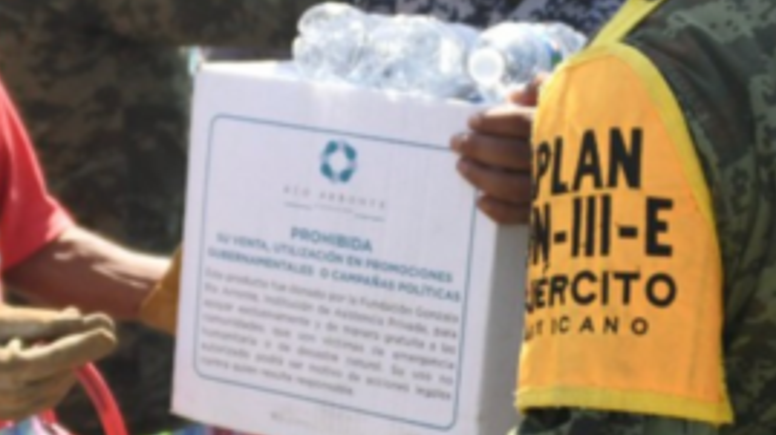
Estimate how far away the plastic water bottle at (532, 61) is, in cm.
233.6
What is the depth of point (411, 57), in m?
2.367
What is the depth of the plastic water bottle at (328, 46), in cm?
245.3
